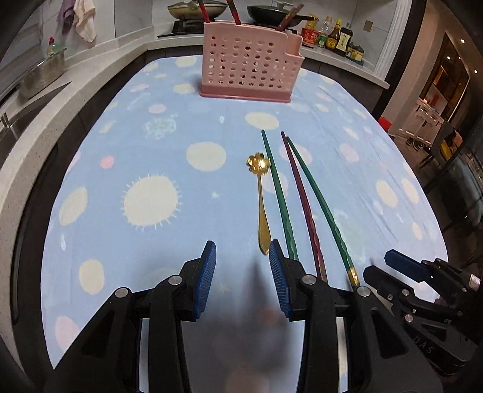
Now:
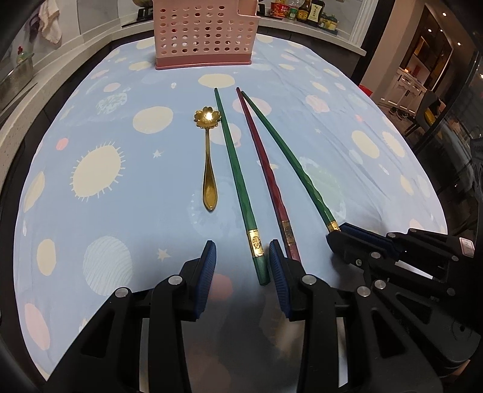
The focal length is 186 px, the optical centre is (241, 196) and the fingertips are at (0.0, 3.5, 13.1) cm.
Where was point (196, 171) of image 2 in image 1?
[251, 217]
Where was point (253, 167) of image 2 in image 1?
[299, 218]
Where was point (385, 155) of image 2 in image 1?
[401, 203]
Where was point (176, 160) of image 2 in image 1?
[233, 204]
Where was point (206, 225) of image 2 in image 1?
[261, 266]
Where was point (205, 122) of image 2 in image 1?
[259, 169]
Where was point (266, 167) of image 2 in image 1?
[309, 218]
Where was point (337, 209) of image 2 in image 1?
[358, 256]
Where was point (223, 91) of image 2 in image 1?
[270, 134]
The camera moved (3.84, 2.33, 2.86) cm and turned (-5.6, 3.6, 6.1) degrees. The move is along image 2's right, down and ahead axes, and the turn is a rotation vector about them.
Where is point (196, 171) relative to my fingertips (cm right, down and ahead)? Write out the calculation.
Same point in image 1: (251, 217)
Lens distortion: small
Without the rotation = (251, 217) rotated by (5.6, -3.6, -6.1) degrees = (240, 198)
Parallax in x = 240 − 196 = 44 px
Pixels from centre = 240 − 241 = -1 px
Depth = (focal length × move right − pixels from centre × move ahead) / parallax = (186 × 3.84 − (-1) × 2.86) / 44 = (714.24 − (-2.86)) / 44 = 717.1 / 44 = 16.3 cm
Right of the camera ≈ -4.1 cm
Down from the camera ≈ -2.2 cm
From the fingertips = (right, down, depth) − fingertips = (-4.1, -2.2, 16.3) − (0.0, 3.5, 13.1) = (-4.1, -5.7, 3.2) cm
Between the fingers? no
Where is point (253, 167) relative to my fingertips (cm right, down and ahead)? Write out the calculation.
Same point in image 1: (299, 218)
Lens distortion: small
Without the rotation = (299, 218) rotated by (5.6, -3.6, -6.1) degrees = (287, 194)
Parallax in x = 287 − 253 = 34 px
Pixels from centre = 287 − 241 = 46 px
Depth = (focal length × move right − pixels from centre × move ahead) / parallax = (186 × 3.84 − 46 × 2.86) / 34 = (714.24 − 131.56) / 34 = 582.68 / 34 = 17.1 cm
Right of the camera = (x − centre x) × depth / focal length = (253 − 241) × 17.1 / 186 = 1.1 cm
Down from the camera = (y − centre y) × depth / focal length = (167 − 196) × 17.1 / 186 = -2.7 cm
From the fingertips = (right, down, depth) − fingertips = (1.1, -2.7, 17.1) − (0.0, 3.5, 13.1) = (1.1, -6.2, 4.0) cm
Between the fingers? no
